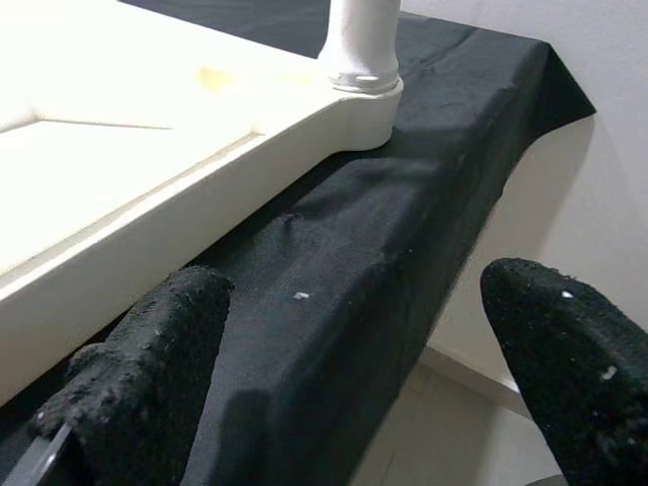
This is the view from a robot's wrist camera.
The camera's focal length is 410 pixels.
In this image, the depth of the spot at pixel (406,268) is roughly 18.9 cm.
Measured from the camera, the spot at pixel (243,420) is 12.2 cm away.
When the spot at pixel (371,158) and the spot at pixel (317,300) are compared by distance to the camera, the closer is the spot at pixel (317,300).
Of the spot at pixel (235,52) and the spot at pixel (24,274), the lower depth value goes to the spot at pixel (24,274).
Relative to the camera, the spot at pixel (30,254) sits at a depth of 12.1 cm.
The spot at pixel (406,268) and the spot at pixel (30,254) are 14.4 cm apart.
